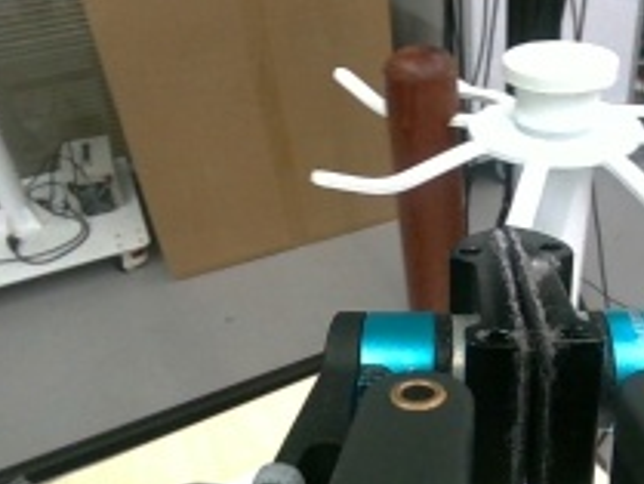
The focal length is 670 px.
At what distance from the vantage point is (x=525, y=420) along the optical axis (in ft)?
0.267

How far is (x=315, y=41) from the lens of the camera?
1.789 m

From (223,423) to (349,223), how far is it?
4.764 feet

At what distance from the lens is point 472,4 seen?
5.077 feet

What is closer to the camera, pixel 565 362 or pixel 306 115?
pixel 565 362

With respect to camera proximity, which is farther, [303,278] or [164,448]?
[303,278]

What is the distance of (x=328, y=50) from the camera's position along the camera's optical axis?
1.812 meters

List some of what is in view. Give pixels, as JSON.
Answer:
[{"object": "hook ring", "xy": [562, 124]}, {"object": "dark brown handle", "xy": [426, 155]}]

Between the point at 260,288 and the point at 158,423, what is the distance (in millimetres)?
495

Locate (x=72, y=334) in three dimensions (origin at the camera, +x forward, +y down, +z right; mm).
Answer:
(1847, 240, -630)

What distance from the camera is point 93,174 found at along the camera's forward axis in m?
2.223

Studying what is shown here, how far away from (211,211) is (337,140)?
40.5 centimetres

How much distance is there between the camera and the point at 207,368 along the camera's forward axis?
1665mm

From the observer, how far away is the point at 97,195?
2.212 meters

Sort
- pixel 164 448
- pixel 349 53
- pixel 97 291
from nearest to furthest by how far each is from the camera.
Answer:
pixel 164 448, pixel 349 53, pixel 97 291

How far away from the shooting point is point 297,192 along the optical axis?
78.39 inches

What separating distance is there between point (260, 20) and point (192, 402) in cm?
93.8

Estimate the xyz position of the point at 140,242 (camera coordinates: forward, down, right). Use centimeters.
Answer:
(205.0, 0.2, -51.2)
